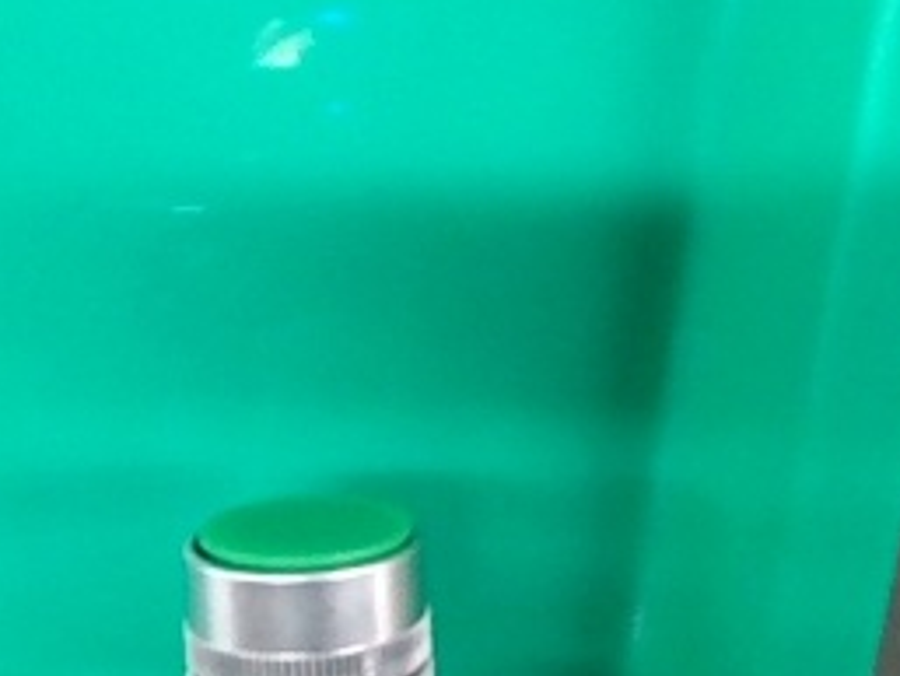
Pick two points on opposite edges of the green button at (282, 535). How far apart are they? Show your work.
Actual span: about 2.4 cm
Opposite edges: (197, 535), (411, 535)
Span in the image = 411 - 197 = 214 px
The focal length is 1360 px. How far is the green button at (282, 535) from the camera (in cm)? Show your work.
Depth = focal length * actual span / span in the image = 1360 * 2.4 / 214 = 15.3 cm
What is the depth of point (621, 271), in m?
0.181
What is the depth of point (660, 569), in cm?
19.0
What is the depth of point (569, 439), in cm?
18.8
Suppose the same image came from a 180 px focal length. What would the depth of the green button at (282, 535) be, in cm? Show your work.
Depth = focal length * actual span / span in the image = 180 * 2.4 / 214 = 2.0 cm
